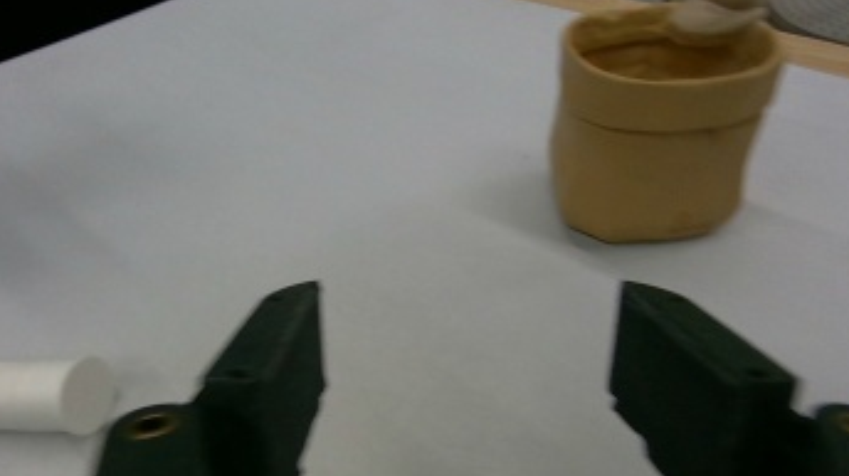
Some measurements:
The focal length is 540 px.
> Width of the tan cup at (662, 99) greater than 0.051 m?
yes
> depth of the tan cup at (662, 99)
Answer in meters.
0.177
